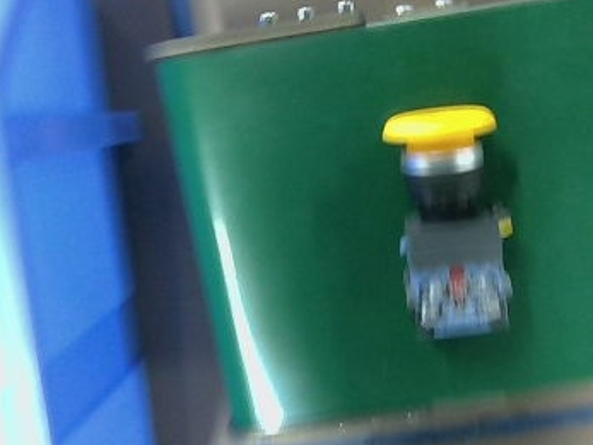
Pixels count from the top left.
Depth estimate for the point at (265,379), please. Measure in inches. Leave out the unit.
12.3

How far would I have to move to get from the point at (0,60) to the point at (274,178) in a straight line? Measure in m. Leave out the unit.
0.100

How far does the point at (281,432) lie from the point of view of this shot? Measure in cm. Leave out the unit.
31.5

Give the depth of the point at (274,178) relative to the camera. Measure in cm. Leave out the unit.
29.9

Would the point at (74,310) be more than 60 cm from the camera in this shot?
No

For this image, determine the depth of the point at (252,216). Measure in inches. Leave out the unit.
11.9

